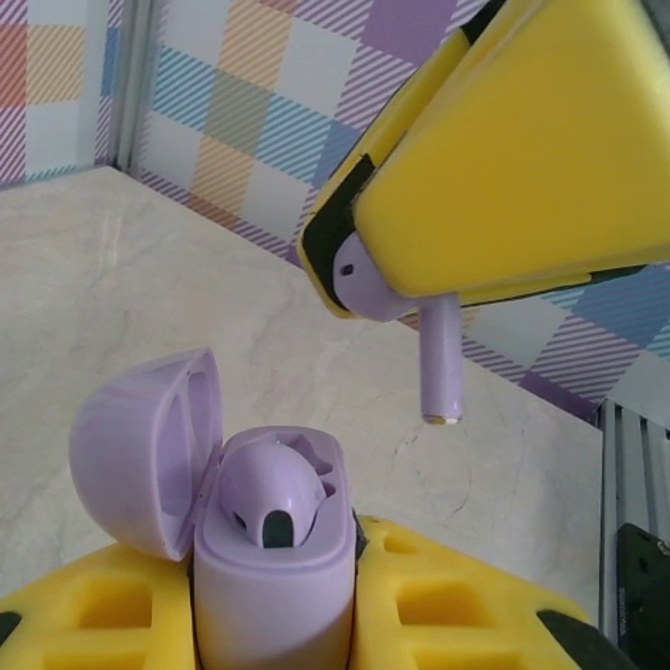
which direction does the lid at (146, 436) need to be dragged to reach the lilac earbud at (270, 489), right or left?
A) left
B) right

B) right

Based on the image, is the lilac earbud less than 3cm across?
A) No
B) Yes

B) Yes

